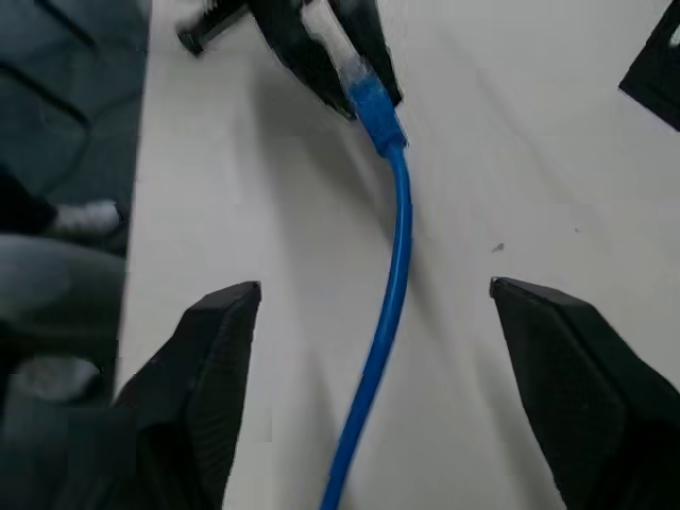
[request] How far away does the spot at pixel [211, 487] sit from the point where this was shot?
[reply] 6.8 centimeters.
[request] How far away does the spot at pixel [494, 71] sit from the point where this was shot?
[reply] 24.4 centimeters.
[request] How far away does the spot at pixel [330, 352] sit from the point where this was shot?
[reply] 16.4 centimeters.
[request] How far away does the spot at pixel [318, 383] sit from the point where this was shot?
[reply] 15.8 centimeters.
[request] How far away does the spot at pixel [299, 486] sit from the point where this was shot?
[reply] 14.0 centimeters.
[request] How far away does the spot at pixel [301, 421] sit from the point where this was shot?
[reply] 15.1 centimeters.
